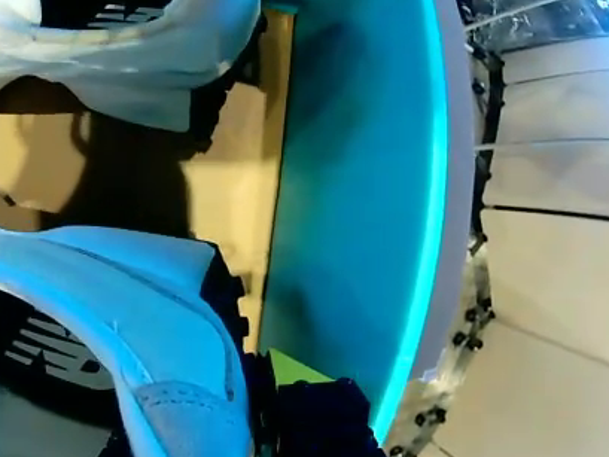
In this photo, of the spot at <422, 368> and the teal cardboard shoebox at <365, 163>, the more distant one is the spot at <422, 368>.
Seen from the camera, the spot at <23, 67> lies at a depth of 83 mm.
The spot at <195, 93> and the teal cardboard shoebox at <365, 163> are 97 mm apart.
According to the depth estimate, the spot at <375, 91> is 126 mm from the camera.
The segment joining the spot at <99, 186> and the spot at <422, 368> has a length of 361 mm.
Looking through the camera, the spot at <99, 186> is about 166 mm away.
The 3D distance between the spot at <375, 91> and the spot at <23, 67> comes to 159 mm.
